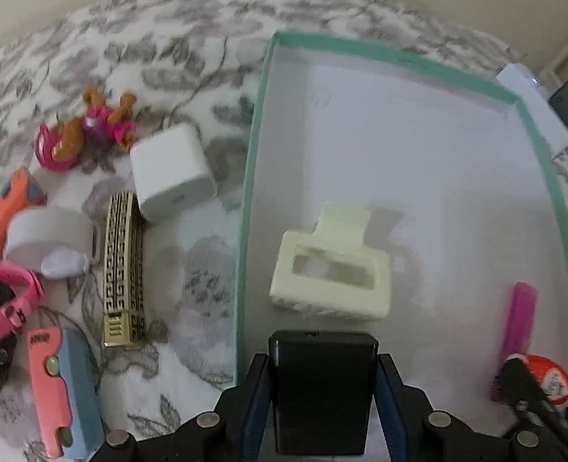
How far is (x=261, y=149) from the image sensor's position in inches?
7.36

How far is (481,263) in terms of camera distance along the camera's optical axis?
0.551ft

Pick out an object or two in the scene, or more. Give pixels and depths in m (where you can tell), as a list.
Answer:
- green-rimmed white tray (247,240)
- black rectangular plastic block (321,389): 0.104 m

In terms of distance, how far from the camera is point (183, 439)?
62 millimetres

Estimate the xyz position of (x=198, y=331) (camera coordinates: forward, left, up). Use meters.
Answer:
(0.146, 0.045, -0.050)

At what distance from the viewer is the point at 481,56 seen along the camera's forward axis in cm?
28.7

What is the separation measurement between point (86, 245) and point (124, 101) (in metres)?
0.104

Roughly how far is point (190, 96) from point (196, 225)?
0.109m

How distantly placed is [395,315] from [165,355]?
0.124 meters

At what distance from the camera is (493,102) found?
22.6cm

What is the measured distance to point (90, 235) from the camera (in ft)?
0.468

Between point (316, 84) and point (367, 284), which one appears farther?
point (316, 84)

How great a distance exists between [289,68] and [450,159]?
0.142 metres

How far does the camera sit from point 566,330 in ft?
0.483

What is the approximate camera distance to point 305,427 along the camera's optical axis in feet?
0.335

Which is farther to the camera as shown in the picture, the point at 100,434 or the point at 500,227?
the point at 500,227

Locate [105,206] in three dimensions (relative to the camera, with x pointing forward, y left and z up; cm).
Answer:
(17.2, 11.4, 2.0)

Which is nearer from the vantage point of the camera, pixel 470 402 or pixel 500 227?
pixel 470 402
